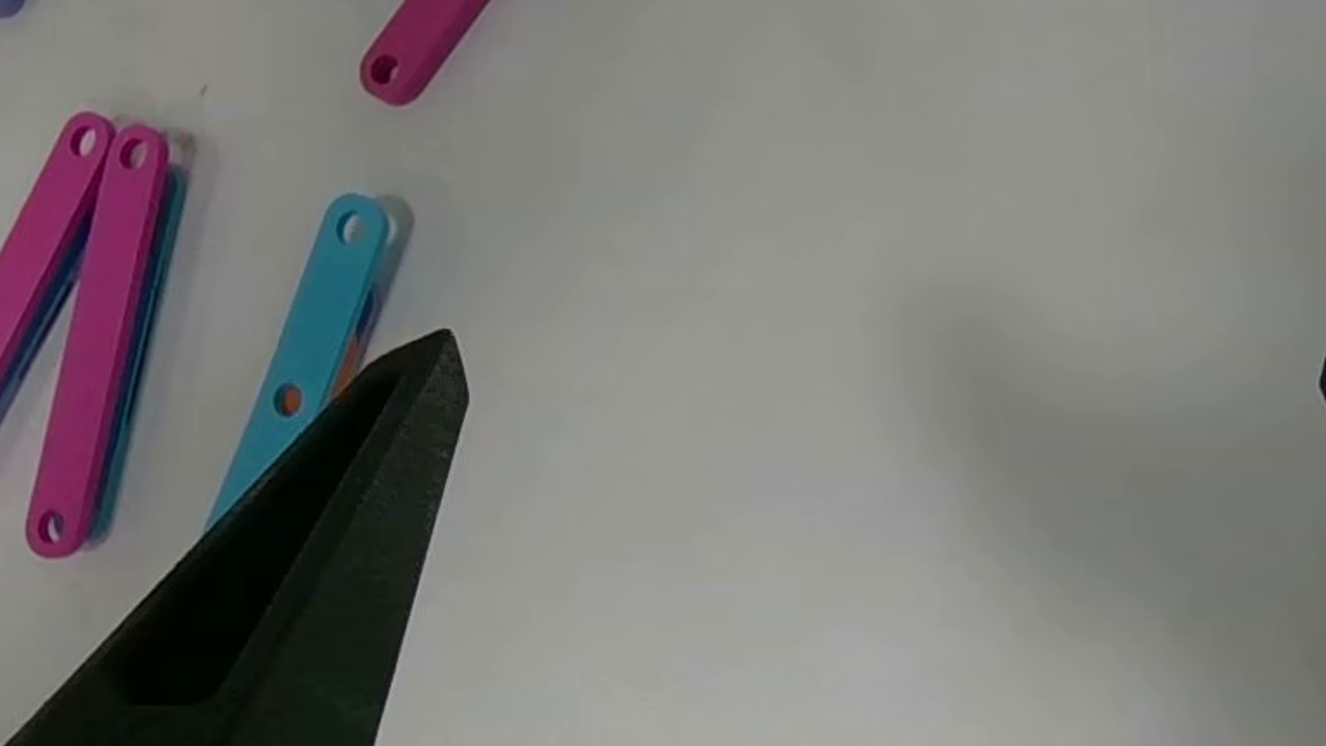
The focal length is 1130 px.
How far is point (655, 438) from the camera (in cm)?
29.2
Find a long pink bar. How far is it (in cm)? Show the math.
Position in the image: (134, 180)
Opposite edges: (53, 556), (147, 127)
Span in pixels = √((147 - 53)² + (556 - 127)²) = 439 px
Actual span ≈ 12.8 cm
Distance from the camera = focal length · actual span / span in pixels = 1130 · 12.8 / 439 = 32.9 cm
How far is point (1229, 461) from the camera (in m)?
0.26
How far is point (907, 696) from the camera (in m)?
0.27
